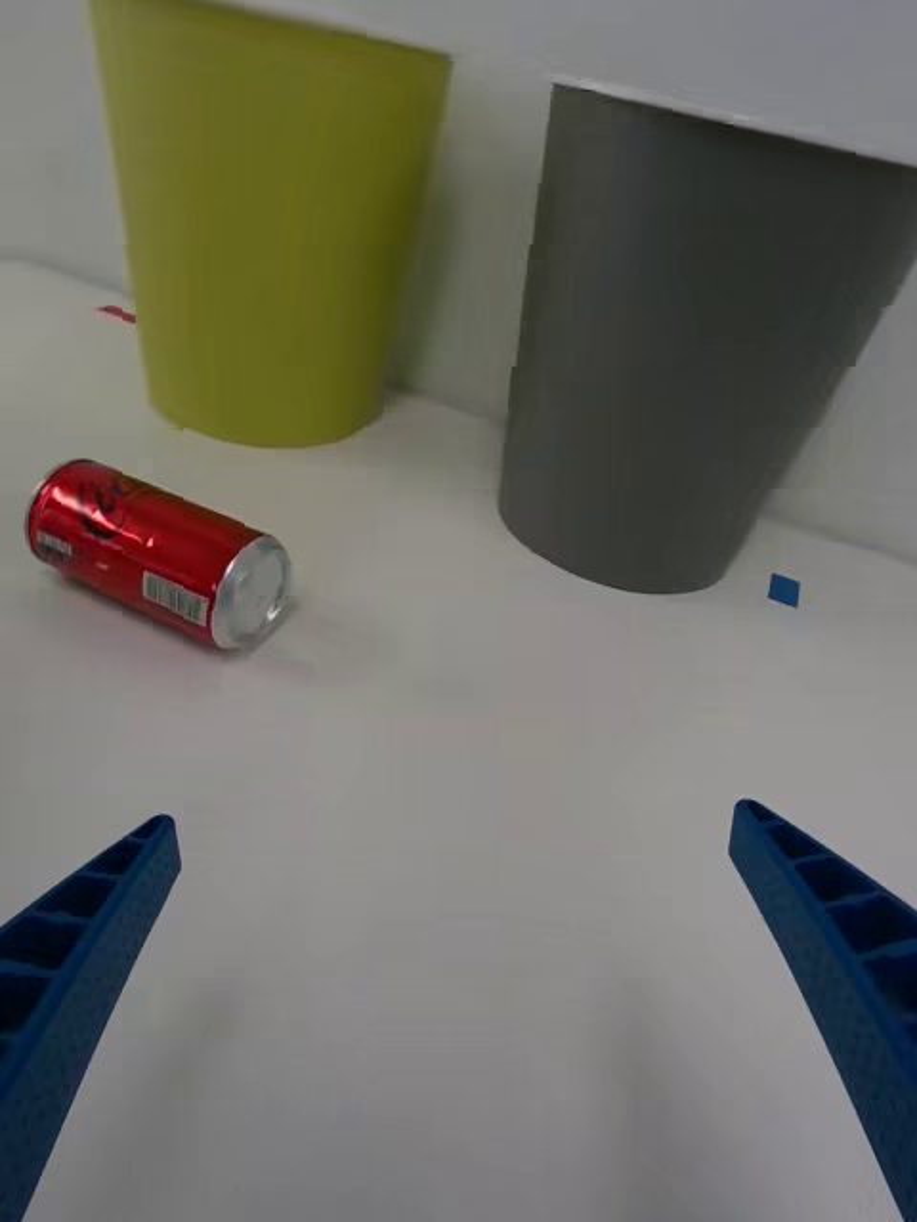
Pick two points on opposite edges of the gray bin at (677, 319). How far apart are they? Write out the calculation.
True span ≈ 22.5 cm
Opposite edges: (631, 588), (745, 128)
Span in pixels = √((745 − 631)² + (588 − 128)²) = 474 px
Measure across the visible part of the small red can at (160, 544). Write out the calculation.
True span ≈ 5.1 cm
Opposite edges: (132, 608), (182, 498)
Span in pixels = √((182 − 132)² + (608 − 498)²) = 121 px
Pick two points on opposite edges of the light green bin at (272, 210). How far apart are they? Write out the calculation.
True span ≈ 22.6 cm
Opposite edges: (194, 427), (274, 17)
Span in pixels = √((274 − 194)² + (427 − 17)²) = 418 px
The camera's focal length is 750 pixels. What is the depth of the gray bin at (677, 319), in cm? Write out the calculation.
Depth = focal length × true span ÷ span in pixels = 750 × 22.5 ÷ 474 = 35.6 cm
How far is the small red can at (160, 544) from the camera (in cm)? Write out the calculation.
Depth = focal length × true span ÷ span in pixels = 750 × 5.1 ÷ 121 = 31.6 cm
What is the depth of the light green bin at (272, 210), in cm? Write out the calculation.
Depth = focal length × true span ÷ span in pixels = 750 × 22.6 ÷ 418 = 40.6 cm
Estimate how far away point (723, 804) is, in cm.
31.2
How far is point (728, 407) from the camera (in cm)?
35.6
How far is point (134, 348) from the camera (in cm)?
57.4
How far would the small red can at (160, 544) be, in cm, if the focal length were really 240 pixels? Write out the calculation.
Depth = focal length × true span ÷ span in pixels = 240 × 5.1 ÷ 121 = 10.1 cm
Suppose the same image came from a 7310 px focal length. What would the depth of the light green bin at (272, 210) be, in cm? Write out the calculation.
Depth = focal length × true span ÷ span in pixels = 7310 × 22.6 ÷ 418 = 395.2 cm
